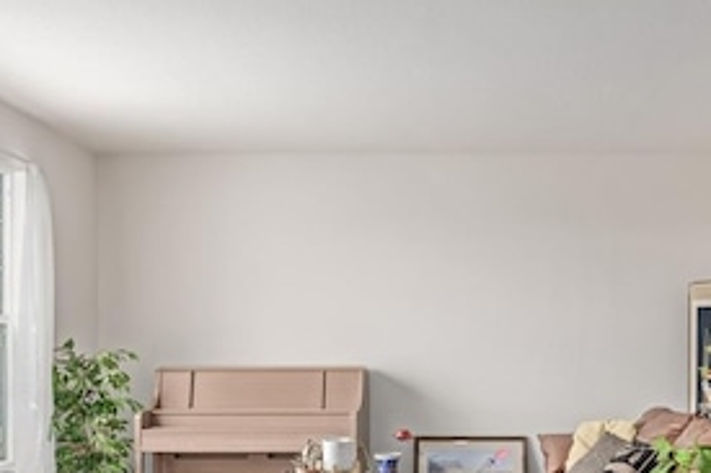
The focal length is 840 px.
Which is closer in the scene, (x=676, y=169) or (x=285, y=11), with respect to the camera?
(x=285, y=11)

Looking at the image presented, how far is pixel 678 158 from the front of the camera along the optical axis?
616 centimetres

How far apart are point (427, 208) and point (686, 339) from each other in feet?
7.07

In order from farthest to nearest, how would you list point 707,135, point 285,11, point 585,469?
point 707,135 → point 585,469 → point 285,11

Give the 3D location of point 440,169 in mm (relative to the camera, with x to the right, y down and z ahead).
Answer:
(653, -484, 6368)

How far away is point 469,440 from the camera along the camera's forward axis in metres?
5.98

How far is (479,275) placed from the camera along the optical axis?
20.4 feet

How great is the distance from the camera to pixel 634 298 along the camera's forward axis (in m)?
6.04

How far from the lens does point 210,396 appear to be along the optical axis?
5.97 metres

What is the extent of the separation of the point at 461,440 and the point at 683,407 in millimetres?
1668

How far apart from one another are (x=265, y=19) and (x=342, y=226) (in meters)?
2.63

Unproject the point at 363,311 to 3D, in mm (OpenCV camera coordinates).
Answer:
(72, 567, 6298)

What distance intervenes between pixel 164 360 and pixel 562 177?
3272 millimetres

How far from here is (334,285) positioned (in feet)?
20.9

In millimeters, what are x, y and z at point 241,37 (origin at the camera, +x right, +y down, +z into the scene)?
(-498, -894, 4178)

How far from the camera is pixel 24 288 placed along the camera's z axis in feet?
18.1

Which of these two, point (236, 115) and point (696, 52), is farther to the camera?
point (236, 115)

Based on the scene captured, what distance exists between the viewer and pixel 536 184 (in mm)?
6261

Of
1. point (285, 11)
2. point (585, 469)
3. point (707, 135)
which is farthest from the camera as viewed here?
point (707, 135)

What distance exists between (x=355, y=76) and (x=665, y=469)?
2.58m

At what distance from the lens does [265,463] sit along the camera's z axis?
5763 mm

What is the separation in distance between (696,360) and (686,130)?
1591 millimetres
